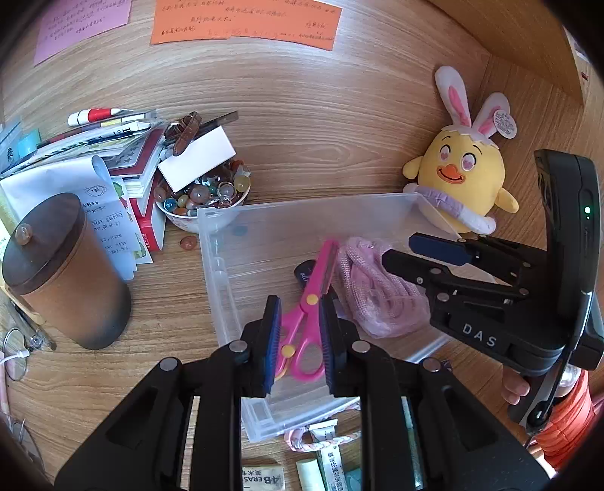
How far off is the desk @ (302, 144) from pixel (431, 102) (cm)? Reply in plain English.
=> About 24.0 cm, straight-line.
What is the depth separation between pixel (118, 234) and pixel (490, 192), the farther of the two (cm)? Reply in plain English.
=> The gap is 8.7 cm.
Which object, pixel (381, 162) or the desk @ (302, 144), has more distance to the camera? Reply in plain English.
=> Pixel (381, 162) is the farther one.
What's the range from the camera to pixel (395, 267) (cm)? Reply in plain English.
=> Somewhere near 16.0 cm.
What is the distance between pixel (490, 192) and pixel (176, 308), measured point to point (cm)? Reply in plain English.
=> Straight line: 42.9 cm.
